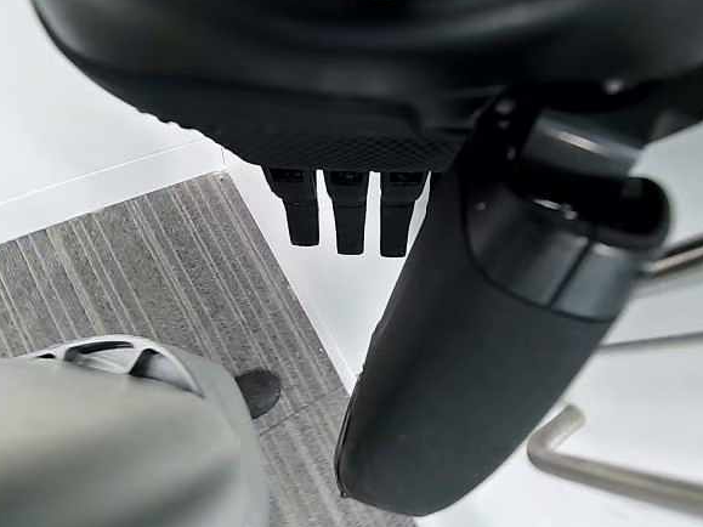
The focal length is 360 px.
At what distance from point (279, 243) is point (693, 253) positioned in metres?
0.546

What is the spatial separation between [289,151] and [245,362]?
0.591 meters

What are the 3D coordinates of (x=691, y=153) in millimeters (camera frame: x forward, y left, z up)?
(82, -81, 26)

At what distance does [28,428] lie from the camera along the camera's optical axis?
0.509 ft

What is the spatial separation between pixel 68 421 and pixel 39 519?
0.046 metres

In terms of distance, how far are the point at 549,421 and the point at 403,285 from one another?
0.143m

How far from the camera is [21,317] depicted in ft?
1.835

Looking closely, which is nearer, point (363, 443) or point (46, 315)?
point (363, 443)

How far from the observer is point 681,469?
0.117 meters

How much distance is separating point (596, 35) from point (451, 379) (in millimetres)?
50

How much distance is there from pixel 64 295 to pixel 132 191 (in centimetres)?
18.9

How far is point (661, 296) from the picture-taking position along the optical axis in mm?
101

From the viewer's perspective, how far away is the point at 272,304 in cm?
64.5

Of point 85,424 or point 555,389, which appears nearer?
point 555,389

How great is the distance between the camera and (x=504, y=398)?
59mm

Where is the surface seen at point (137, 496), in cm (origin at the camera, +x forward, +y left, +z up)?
(15.9, 9.2, -10.1)

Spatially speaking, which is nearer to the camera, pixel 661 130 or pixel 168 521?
pixel 661 130

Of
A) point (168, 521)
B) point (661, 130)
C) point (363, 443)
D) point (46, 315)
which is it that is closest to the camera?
point (661, 130)

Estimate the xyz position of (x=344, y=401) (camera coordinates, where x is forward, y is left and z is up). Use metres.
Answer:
(0.618, 0.011, -0.238)

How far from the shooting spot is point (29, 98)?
1.263ft

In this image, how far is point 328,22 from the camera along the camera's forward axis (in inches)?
1.63

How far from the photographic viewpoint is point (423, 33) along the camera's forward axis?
0.041m

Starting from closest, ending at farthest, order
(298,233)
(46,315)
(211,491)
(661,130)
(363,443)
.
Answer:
(661,130)
(363,443)
(298,233)
(211,491)
(46,315)
